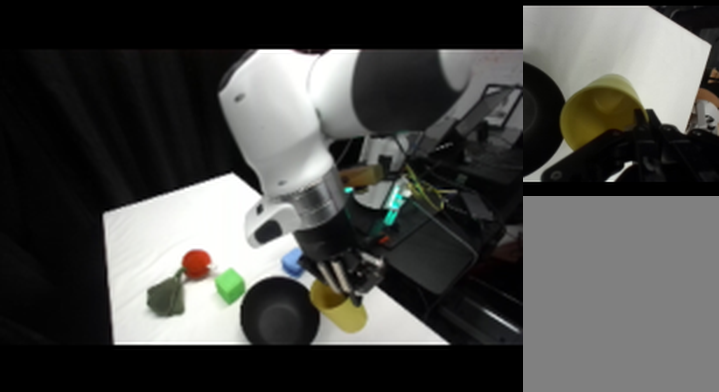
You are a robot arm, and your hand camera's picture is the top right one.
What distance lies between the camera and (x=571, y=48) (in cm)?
30.6

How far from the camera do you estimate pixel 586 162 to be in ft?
0.289

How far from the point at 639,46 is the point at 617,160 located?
0.311m

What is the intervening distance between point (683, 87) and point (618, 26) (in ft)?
0.791

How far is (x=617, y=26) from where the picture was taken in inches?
13.47

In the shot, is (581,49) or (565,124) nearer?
(565,124)

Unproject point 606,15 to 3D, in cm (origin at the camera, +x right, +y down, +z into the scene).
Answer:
(-2.9, -16.0, 32.8)

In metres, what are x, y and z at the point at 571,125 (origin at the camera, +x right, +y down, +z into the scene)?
(-0.048, 0.026, 0.161)

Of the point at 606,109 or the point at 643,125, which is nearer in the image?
the point at 643,125

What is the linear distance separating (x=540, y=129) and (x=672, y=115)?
1.066 ft

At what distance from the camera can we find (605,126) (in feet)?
0.655

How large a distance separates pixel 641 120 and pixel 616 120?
0.081m

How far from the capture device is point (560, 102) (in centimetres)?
25.6

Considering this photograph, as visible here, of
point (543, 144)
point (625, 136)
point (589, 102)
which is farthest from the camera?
point (543, 144)

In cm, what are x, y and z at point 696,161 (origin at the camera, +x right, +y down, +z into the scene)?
(3.5, 3.0, 8.1)

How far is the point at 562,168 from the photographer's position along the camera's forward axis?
0.083 m

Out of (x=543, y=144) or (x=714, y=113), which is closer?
(x=543, y=144)

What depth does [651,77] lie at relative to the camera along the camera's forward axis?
40.4 cm

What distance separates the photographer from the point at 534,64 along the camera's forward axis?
28.1 centimetres

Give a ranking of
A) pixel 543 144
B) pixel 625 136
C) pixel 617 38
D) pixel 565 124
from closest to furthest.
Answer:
pixel 625 136
pixel 565 124
pixel 543 144
pixel 617 38

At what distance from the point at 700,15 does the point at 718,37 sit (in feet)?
2.319

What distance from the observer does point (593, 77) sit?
335 mm

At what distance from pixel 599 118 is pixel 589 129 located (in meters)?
0.024
